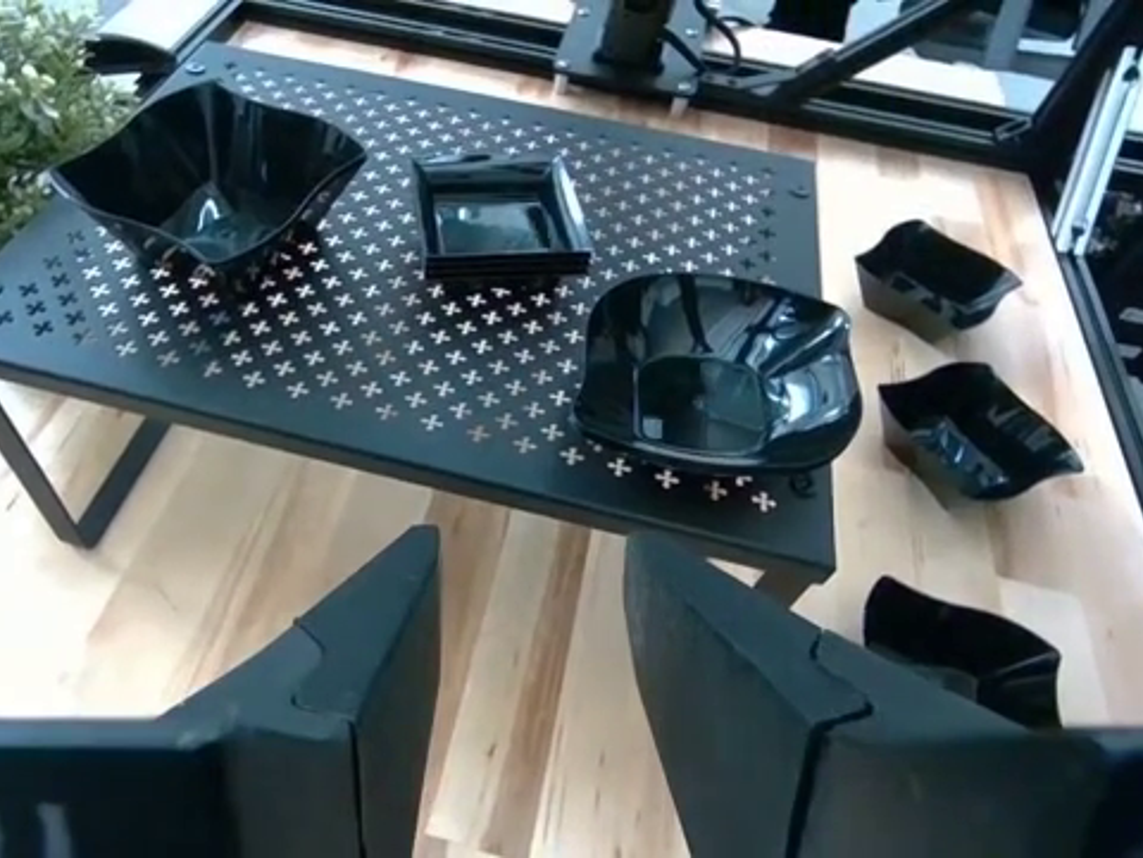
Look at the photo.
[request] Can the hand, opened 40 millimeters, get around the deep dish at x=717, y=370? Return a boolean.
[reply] False
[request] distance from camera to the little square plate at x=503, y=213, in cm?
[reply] 31.0 centimeters.
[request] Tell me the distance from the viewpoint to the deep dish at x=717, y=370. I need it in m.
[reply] 0.265 meters.
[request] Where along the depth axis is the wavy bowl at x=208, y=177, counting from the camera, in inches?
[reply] 12.8 inches.
